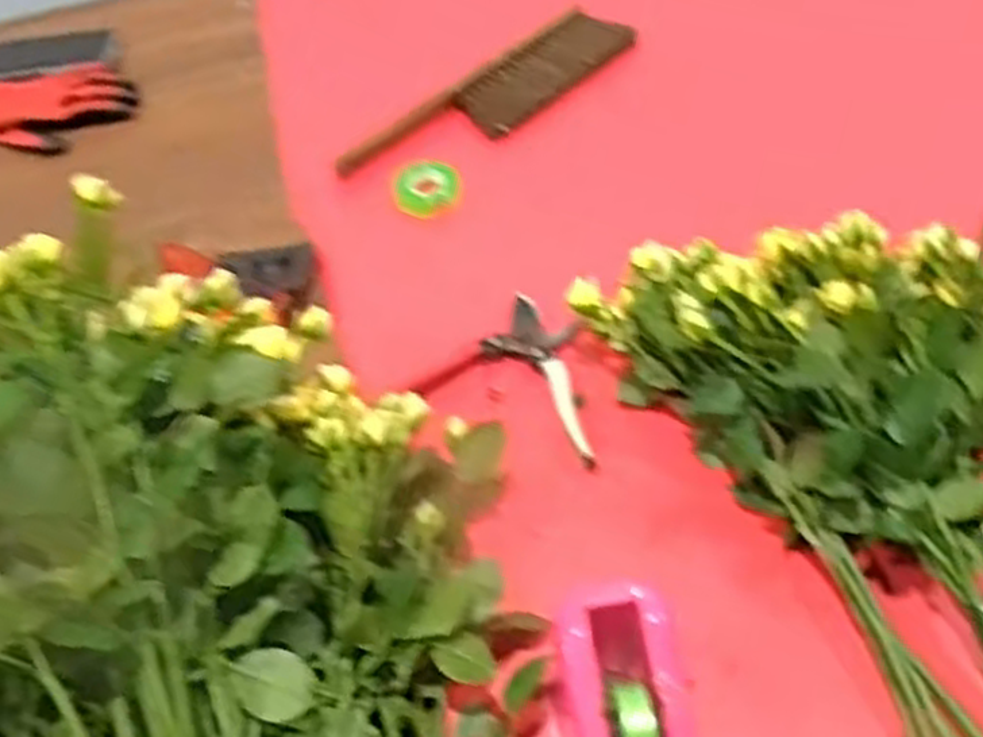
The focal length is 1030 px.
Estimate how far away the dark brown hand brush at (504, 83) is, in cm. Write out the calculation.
Edges: (341, 178), (597, 17)
True size across the view ≈ 31.3 cm
Apparent size = √((597 − 341)² + (178 − 17)²) = 302 px
Depth = focal length × true size / apparent size = 1030 × 31.3 / 302 = 106.8 cm
